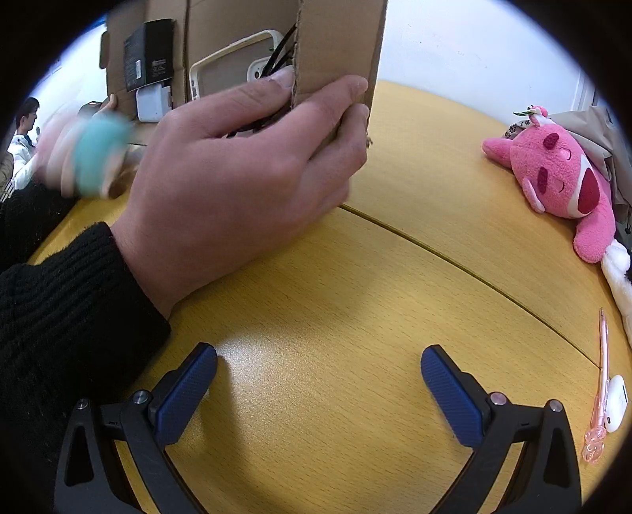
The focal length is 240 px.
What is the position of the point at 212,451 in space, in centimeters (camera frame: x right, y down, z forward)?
(-4.9, 8.4, 8.3)

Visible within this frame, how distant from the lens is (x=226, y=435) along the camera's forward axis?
0.293ft

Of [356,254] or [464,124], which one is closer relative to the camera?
[356,254]

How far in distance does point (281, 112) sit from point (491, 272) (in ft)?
0.558

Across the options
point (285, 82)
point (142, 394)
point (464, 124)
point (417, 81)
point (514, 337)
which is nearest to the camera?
point (142, 394)

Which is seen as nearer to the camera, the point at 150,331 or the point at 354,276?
the point at 150,331

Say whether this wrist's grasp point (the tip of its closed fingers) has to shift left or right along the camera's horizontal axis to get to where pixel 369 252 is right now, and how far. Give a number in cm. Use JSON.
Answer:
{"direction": "right", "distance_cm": 3.3}

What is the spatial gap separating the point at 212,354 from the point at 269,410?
0.038 metres

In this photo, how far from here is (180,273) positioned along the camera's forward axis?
10.3cm

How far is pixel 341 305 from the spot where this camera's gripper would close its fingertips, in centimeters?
2.3

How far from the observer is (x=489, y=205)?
0.192 meters

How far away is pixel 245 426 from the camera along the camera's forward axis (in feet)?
0.303

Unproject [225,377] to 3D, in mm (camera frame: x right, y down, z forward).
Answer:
(-45, 52, 107)

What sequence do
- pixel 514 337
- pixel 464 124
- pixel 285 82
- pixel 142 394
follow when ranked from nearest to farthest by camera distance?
pixel 142 394 < pixel 285 82 < pixel 514 337 < pixel 464 124

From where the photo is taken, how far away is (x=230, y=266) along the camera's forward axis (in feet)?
0.395

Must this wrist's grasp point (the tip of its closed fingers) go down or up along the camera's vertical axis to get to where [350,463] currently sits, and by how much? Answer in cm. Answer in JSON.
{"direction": "down", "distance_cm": 4.7}

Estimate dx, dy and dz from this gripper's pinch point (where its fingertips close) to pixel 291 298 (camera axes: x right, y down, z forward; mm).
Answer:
(-15, -23, 5)

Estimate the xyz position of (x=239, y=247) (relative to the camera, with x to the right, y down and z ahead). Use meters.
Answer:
(-0.036, -0.012, 0.108)

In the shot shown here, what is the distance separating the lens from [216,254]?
10.4 cm

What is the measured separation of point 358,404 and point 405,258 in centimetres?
9.5

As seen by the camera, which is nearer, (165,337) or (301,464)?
(301,464)

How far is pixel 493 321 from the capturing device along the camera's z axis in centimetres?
12.1

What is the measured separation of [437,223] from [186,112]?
18.0 cm

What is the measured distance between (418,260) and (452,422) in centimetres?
10.4

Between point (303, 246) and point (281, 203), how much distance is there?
6.3 centimetres

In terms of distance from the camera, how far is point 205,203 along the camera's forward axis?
0.083 m

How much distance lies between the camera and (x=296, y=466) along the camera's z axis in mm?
82
